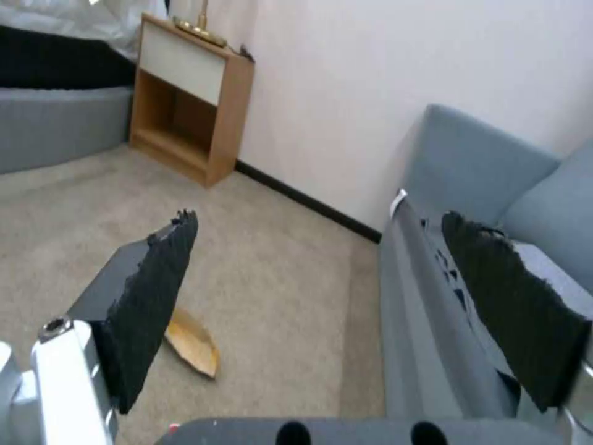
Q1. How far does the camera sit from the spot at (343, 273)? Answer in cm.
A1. 120

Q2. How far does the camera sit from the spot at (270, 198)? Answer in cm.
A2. 151

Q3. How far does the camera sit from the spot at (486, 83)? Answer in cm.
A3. 130

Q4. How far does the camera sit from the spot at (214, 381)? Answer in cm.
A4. 64

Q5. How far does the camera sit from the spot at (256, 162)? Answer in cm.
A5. 160

